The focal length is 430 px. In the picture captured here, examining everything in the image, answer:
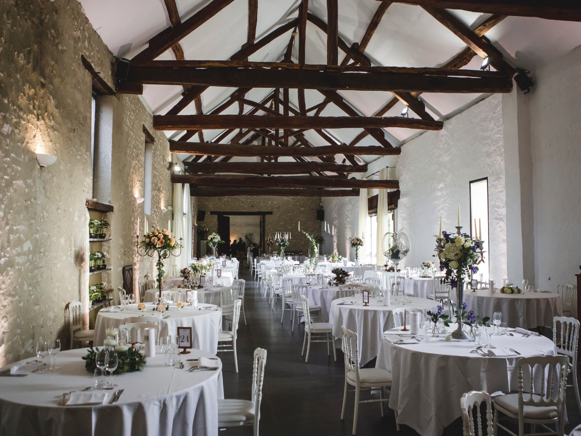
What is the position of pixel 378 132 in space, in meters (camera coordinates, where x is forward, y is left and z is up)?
(12.16, -2.53, 2.43)

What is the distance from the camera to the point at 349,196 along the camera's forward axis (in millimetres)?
16788

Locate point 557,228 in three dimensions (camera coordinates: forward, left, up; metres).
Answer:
(6.43, -4.03, -0.16)

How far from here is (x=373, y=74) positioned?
23.4 feet

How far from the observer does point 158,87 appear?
26.9 feet

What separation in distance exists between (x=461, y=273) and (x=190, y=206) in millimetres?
13170

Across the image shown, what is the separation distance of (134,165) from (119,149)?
3.35 ft

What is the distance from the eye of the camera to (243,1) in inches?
287

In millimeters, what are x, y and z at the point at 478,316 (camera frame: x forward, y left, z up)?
(3545, -1560, -822)

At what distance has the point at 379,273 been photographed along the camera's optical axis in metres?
9.82

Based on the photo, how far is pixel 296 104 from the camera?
14.6m

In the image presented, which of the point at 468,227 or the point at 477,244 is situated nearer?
the point at 477,244

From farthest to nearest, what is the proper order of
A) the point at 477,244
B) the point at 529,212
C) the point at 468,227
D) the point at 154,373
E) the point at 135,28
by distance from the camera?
the point at 468,227 > the point at 529,212 > the point at 135,28 > the point at 477,244 > the point at 154,373

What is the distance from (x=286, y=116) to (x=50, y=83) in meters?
5.15

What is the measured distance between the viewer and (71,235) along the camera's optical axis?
485 centimetres

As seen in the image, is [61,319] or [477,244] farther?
[61,319]

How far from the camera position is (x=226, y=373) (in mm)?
4921

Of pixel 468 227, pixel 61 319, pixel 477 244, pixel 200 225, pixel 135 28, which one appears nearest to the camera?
pixel 477 244

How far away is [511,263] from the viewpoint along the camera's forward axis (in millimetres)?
7278

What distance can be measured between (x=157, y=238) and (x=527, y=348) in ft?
14.1

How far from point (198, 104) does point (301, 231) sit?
1227 cm

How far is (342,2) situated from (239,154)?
4169 millimetres

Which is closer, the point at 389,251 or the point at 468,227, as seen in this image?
the point at 389,251
